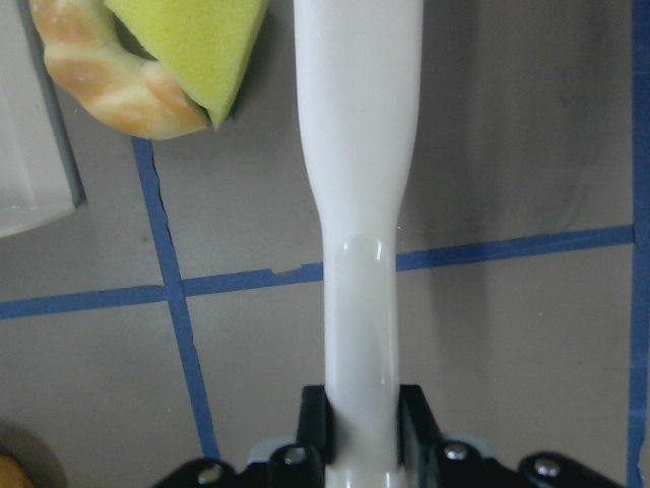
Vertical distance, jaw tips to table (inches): 3.8
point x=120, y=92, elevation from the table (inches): 0.9
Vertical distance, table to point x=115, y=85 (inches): 0.9
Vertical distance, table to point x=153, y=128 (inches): 0.7
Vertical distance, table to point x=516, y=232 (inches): 0.0
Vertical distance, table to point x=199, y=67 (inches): 0.9
